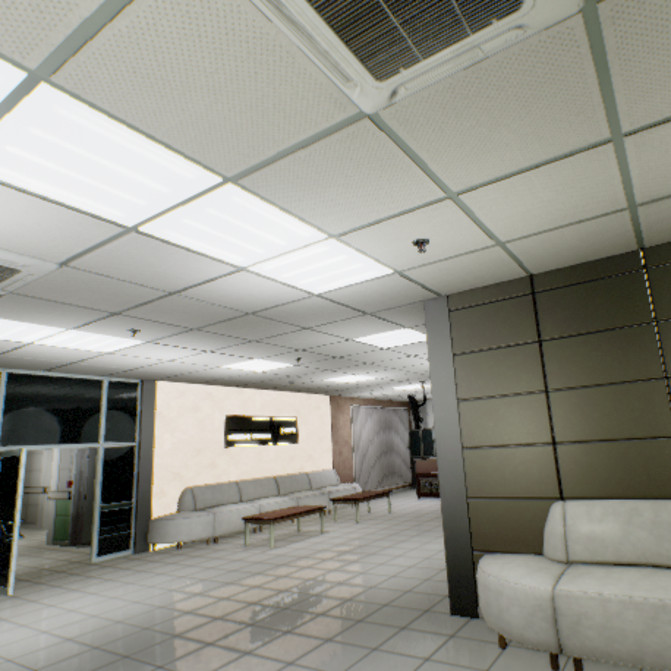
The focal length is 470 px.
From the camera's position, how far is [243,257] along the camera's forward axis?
4.00 metres

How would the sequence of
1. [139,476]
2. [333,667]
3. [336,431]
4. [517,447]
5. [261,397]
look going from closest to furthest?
[333,667]
[517,447]
[139,476]
[261,397]
[336,431]

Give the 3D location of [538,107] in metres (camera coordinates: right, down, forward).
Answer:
(1.02, -1.14, 2.26)

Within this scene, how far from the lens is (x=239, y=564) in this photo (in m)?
7.53

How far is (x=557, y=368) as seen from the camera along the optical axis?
14.2 ft

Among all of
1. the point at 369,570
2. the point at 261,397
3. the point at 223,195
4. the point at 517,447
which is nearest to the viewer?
the point at 223,195

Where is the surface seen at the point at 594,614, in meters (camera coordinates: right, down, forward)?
(1.83, 1.97, 3.11)

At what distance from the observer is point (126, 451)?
373 inches

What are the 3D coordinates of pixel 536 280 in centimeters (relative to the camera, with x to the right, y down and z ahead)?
(205, -56, 458)

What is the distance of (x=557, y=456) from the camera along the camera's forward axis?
420cm

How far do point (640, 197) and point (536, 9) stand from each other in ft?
6.65

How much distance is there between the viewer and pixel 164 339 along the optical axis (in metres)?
6.66

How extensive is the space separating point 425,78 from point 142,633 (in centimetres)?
554

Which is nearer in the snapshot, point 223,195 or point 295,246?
point 223,195

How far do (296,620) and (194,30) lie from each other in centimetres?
505

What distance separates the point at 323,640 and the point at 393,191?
12.9ft

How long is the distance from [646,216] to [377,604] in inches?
183

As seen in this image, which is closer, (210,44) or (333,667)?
(210,44)

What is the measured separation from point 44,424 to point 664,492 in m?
9.04

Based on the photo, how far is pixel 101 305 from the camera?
513 cm

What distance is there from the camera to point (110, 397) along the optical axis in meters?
9.44

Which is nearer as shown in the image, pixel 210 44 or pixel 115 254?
pixel 210 44

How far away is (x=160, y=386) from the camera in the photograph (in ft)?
33.5
